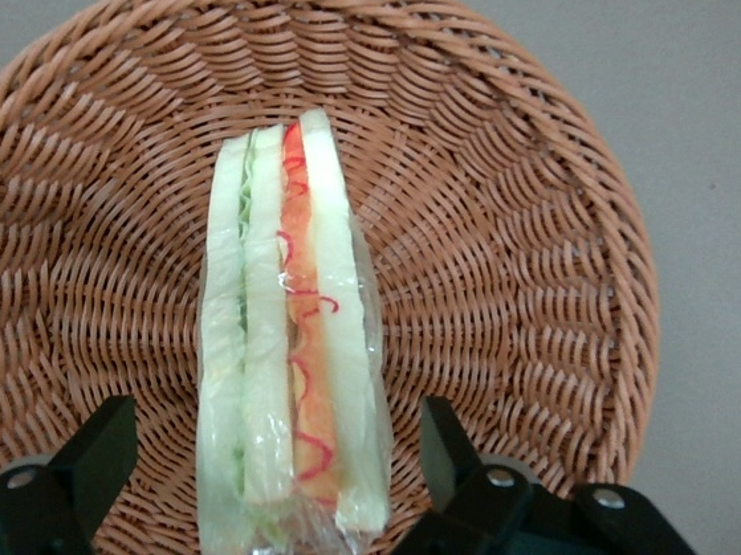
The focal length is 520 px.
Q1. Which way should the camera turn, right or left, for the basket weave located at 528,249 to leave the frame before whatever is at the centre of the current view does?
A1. left

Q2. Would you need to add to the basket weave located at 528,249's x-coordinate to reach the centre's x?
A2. no

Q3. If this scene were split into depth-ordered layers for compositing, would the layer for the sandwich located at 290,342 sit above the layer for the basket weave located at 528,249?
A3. yes

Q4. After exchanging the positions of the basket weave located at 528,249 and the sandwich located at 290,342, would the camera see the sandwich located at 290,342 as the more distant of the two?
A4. yes

